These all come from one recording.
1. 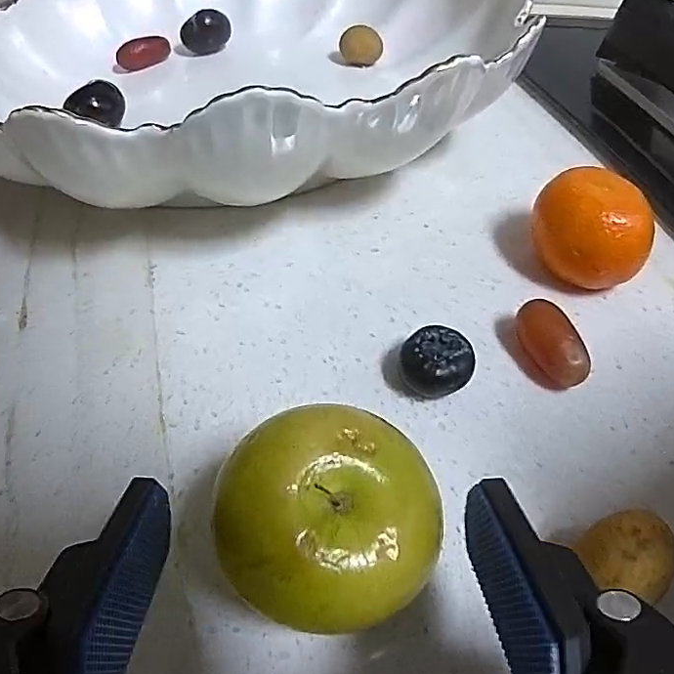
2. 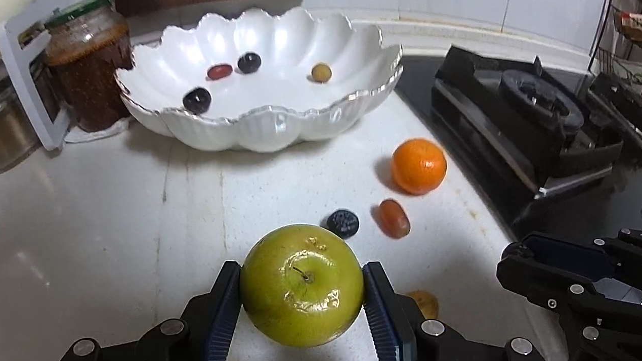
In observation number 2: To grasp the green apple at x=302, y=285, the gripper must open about 4 cm.
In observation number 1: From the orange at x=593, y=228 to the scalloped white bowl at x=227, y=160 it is 12 cm.
